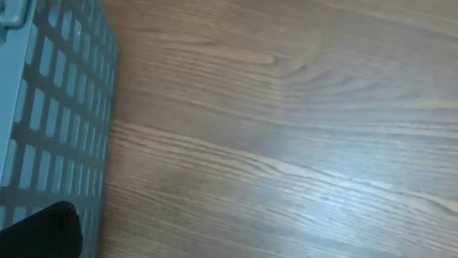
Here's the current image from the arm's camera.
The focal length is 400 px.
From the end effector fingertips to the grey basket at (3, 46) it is 19cm.
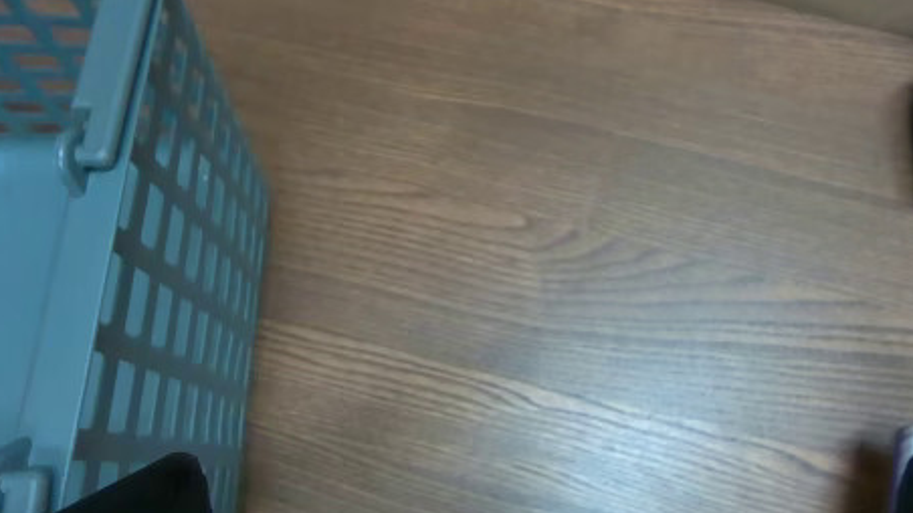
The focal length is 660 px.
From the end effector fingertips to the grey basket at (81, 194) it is 19cm.
